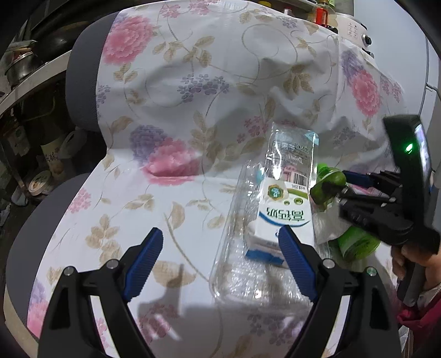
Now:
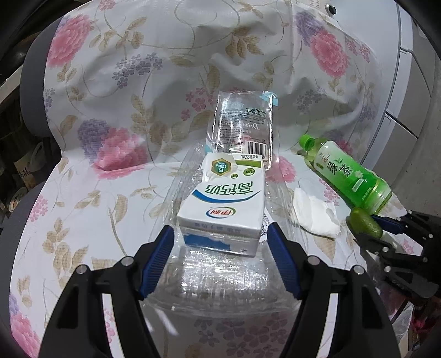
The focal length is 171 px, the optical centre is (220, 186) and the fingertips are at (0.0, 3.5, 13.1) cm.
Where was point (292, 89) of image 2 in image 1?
[332, 126]
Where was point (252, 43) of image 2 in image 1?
[305, 81]
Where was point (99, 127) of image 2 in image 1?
[155, 134]
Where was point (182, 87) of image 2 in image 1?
[242, 114]
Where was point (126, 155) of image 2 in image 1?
[180, 166]
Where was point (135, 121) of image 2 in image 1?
[194, 136]
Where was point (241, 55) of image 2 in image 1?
[295, 91]
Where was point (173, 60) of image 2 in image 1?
[239, 87]
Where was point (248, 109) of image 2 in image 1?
[296, 144]
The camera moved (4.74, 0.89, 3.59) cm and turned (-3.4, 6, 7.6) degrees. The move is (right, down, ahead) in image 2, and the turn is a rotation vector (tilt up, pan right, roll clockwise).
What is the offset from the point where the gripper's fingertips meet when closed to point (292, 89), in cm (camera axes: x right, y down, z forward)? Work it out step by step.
Match in image 1: (332, 126)
Lens distortion: too large to triangulate
Depth by eye ≈ 24.3 cm
Right of the camera ≈ 12.6 cm
Down from the camera ≈ -16.9 cm
Offset = (right, down, depth) - fingertips = (12.6, -16.9, 24.3) - (0.0, 3.5, 13.1) = (12.6, -20.4, 11.2) cm
Is that point where the fingertips would close? no
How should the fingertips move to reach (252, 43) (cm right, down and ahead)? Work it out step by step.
Match in image 1: (305, 81)
Lens distortion: too large to triangulate
Depth by eye ≈ 18.8 cm
Right of the camera ≈ 4.9 cm
Down from the camera ≈ -21.6 cm
Offset = (right, down, depth) - fingertips = (4.9, -21.6, 18.8) - (0.0, 3.5, 13.1) = (4.9, -25.1, 5.7) cm
Is that point where the fingertips would close? no
